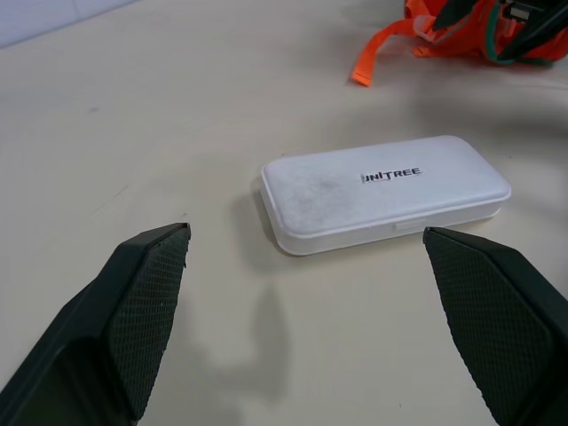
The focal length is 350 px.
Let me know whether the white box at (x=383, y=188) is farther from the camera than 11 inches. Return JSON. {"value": false}
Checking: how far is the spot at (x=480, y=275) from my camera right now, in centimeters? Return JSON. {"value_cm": 7.6}
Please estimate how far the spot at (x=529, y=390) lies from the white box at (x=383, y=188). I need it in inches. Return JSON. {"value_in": 6.3}
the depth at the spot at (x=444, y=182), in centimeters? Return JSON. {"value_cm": 21.8}
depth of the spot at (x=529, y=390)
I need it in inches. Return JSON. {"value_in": 2.4}
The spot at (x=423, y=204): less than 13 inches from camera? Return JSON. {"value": true}
